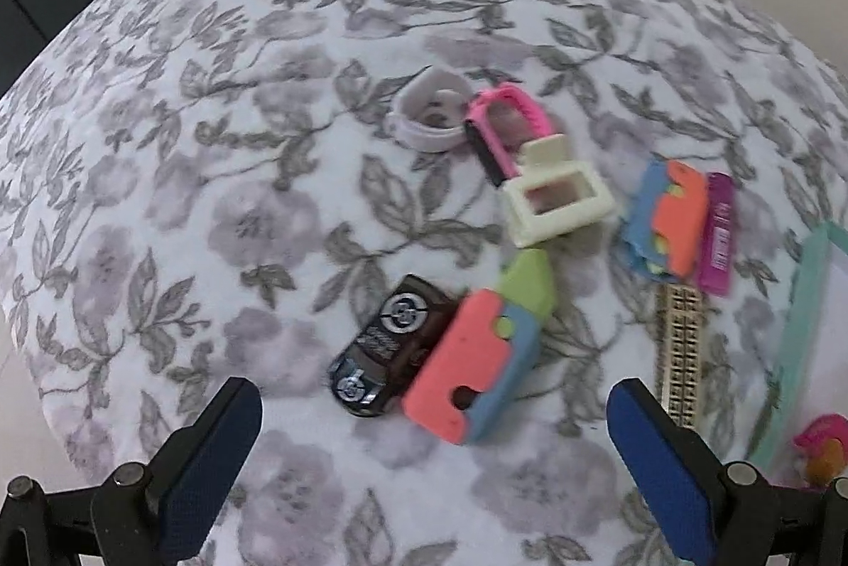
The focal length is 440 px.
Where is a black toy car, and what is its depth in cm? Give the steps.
Pixel: (389, 344)
Opposite edges: (344, 407), (440, 289)
Size in pixels = √((440 - 344)² + (407 - 289)²) = 152 px
Physical size ≈ 7.1 cm
Depth = focal length · physical size / size in pixels = 440 · 7.1 / 152 = 20.6 cm
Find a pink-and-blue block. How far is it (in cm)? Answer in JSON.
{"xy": [476, 375], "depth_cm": 18.9}
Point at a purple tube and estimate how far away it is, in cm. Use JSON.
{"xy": [718, 233], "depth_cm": 21.4}
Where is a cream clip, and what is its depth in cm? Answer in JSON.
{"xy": [557, 199], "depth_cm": 21.3}
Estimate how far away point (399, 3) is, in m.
0.32
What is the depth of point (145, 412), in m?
0.21
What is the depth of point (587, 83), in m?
0.27
